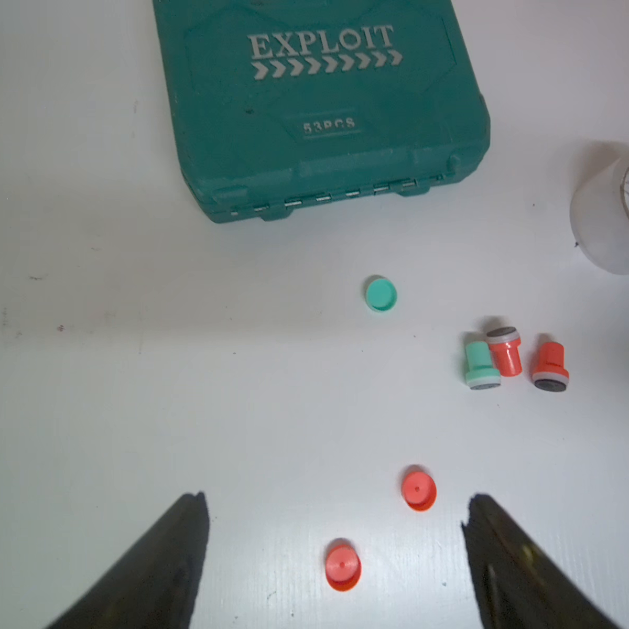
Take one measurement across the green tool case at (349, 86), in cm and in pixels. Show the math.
Real size ≈ 23.8 cm
Edge pixels: (171, 116), (470, 66)
Size in pixels = √((470 − 171)² + (116 − 66)²) = 303 px
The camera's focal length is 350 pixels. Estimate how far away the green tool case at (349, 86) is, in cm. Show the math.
Distance = focal length × real size / size in pixels = 350 × 23.8 / 303 = 27.5 cm
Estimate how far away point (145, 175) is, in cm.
29.0
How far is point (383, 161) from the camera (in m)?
0.266
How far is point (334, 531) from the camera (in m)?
0.262
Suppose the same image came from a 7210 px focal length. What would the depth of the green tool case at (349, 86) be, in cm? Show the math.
Distance = focal length × real size / size in pixels = 7210 × 23.8 / 303 = 566.3 cm
